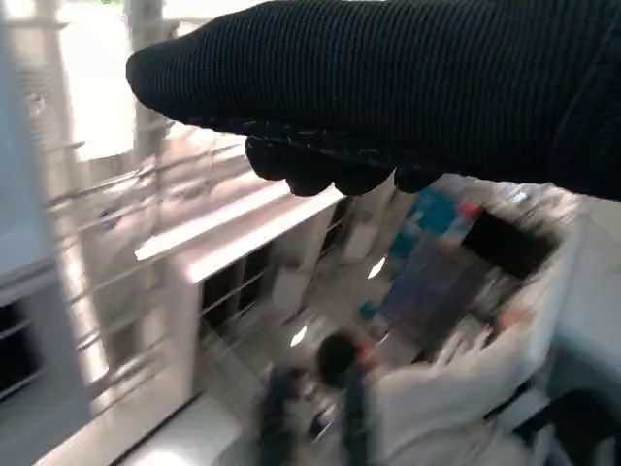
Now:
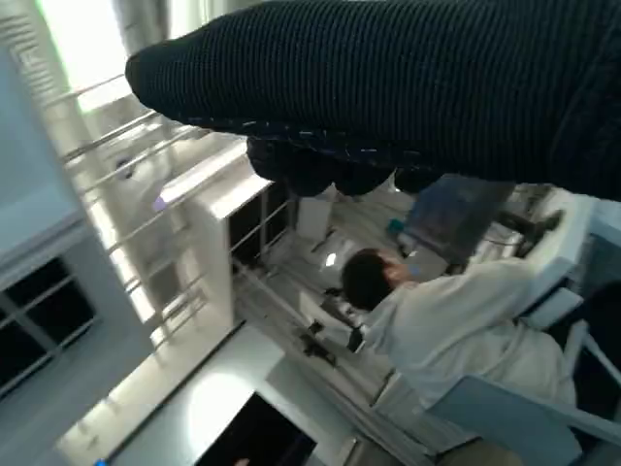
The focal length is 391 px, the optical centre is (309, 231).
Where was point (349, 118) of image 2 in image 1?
on the gripper
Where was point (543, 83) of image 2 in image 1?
on the gripper
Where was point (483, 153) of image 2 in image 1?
on the gripper
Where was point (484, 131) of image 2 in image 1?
on the gripper
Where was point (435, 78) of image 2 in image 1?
on the gripper
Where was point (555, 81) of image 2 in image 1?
on the gripper
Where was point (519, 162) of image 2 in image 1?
on the gripper
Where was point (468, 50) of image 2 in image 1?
on the gripper
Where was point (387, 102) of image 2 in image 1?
on the gripper
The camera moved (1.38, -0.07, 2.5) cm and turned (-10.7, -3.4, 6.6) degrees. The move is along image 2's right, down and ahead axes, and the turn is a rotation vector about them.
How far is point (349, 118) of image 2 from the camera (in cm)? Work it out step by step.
Same point in image 1: it moves with the camera, so can't triangulate
Depth ≈ 6.6 cm
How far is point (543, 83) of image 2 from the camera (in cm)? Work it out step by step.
Same point in image 1: it moves with the camera, so can't triangulate
Depth ≈ 5.2 cm
